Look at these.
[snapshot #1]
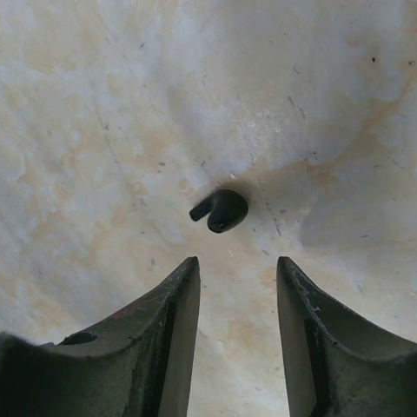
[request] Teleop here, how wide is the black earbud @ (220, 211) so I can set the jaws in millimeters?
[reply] About 18mm.
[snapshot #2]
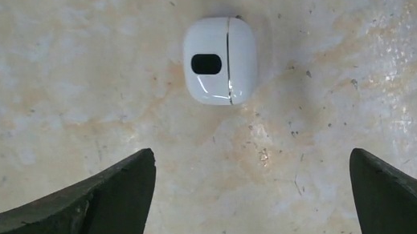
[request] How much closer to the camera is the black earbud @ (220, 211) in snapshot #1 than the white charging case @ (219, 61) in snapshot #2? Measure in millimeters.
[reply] 51mm.
